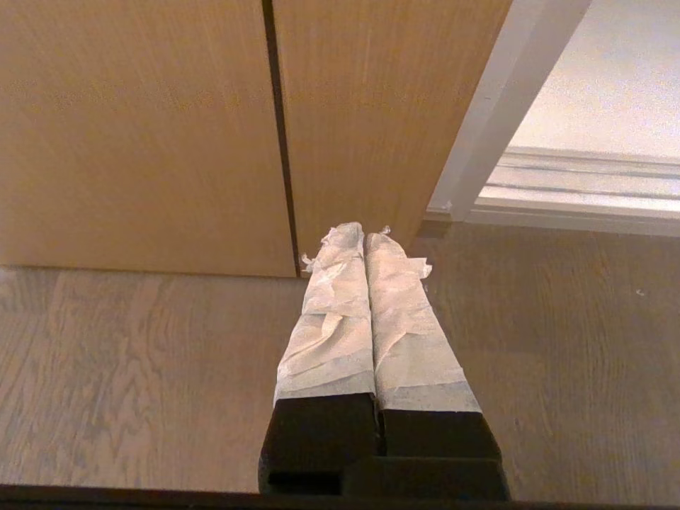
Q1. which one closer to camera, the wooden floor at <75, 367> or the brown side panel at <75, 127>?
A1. the brown side panel

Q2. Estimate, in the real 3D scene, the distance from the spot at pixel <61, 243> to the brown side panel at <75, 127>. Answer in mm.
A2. 301 mm

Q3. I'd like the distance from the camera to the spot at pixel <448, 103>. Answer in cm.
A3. 38.4 cm

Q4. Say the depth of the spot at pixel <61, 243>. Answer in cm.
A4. 64.7 cm

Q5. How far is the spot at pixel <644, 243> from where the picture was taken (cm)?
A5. 82.6 cm

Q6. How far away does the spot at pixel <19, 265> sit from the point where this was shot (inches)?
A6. 29.0 in

